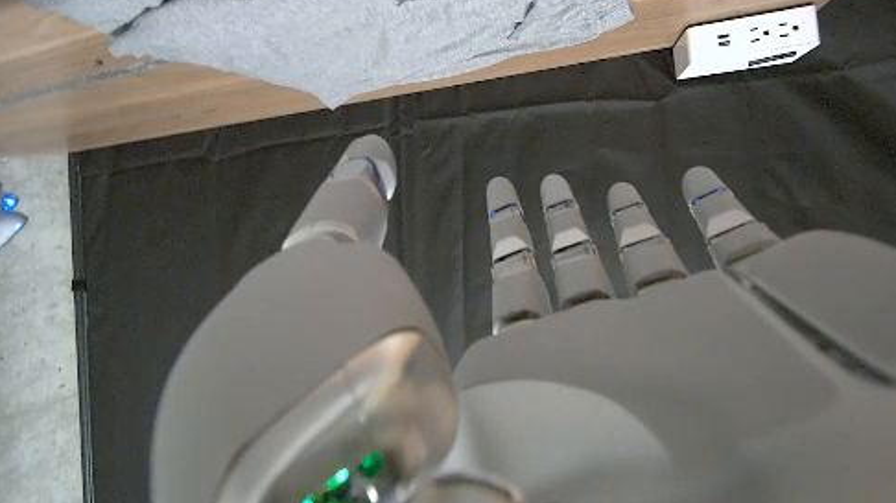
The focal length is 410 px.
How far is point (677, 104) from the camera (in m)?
0.58
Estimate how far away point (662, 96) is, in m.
0.59
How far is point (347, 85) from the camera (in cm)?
59.4
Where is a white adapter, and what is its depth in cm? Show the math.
Pixel: (751, 41)
Edges: (741, 17), (750, 67)
Size in the image = sqrt((750 - 741)^2 + (67 - 17)^2) = 51 px
True size: about 6.1 cm
Distance from the camera = focal length * true size / size in the image = 410 * 6.1 / 51 = 49.0 cm
